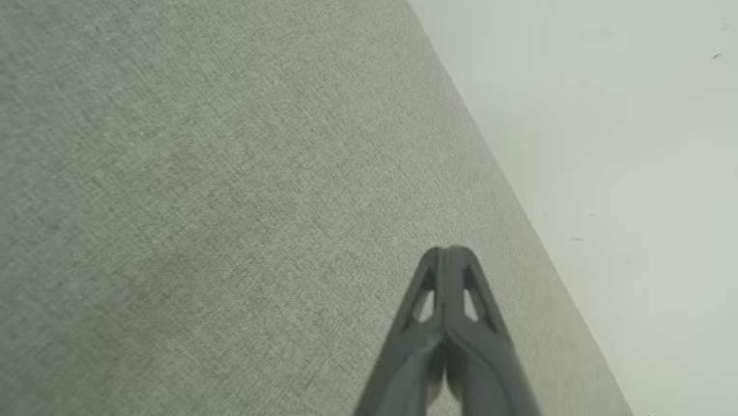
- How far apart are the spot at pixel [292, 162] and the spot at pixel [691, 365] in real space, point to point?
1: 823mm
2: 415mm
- 1
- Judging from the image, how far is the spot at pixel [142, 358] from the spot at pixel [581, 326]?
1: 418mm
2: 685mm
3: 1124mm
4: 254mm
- 1
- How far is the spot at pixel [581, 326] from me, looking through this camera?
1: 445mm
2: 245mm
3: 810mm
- 1
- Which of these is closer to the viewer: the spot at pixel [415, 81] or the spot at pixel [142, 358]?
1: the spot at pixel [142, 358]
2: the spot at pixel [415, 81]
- 1
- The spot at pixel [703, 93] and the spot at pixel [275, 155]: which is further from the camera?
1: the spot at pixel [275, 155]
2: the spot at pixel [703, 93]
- 2
